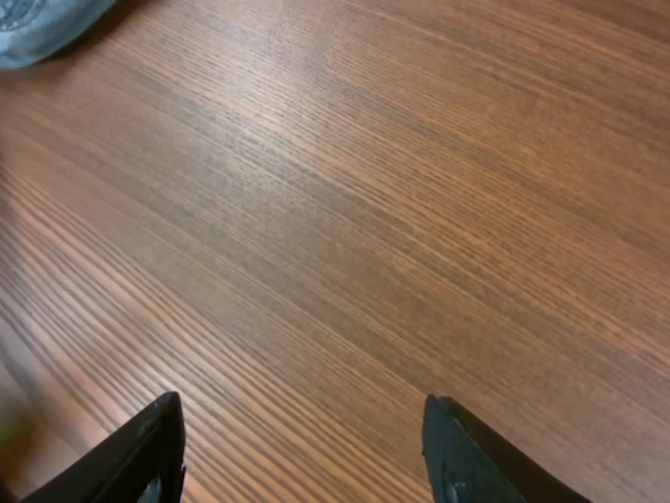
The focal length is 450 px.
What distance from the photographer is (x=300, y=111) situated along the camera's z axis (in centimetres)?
29.5

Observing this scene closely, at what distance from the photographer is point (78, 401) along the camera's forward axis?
32.6cm

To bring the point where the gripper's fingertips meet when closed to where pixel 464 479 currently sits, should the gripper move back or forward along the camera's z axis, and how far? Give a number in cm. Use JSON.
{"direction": "back", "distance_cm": 1.9}

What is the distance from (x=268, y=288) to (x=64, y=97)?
0.224 meters

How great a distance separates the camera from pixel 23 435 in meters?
0.337

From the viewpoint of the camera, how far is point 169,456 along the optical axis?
83 millimetres

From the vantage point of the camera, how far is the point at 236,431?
29.6 cm

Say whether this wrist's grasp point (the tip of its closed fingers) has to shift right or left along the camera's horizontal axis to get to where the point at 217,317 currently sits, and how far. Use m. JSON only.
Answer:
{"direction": "left", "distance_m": 0.075}

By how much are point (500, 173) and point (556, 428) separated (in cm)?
14.5

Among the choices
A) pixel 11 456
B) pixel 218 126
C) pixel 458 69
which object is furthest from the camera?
pixel 11 456

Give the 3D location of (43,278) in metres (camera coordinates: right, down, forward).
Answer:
(-0.225, 0.021, 0.337)

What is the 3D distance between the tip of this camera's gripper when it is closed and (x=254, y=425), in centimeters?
21.9

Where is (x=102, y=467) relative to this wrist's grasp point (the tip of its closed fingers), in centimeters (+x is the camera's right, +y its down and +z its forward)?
(-2.7, -0.5, -3.4)

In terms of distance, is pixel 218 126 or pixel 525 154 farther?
pixel 218 126

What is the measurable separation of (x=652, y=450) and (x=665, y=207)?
0.419ft

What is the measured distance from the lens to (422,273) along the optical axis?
10.77 inches

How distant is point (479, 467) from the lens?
0.069m

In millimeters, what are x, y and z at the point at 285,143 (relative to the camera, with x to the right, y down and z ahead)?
(-33, -71, 297)

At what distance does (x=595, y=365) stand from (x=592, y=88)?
152 mm

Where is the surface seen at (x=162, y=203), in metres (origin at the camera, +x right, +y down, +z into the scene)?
(-0.123, -0.034, 0.316)

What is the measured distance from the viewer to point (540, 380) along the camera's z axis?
256 mm

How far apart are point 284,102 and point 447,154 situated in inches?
4.38

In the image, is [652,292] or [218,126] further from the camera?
[218,126]

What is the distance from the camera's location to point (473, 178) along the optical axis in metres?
0.269

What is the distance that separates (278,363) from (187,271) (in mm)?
89

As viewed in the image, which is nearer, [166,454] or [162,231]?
[166,454]

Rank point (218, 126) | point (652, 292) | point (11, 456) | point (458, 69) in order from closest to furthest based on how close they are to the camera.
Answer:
point (652, 292) < point (458, 69) < point (218, 126) < point (11, 456)
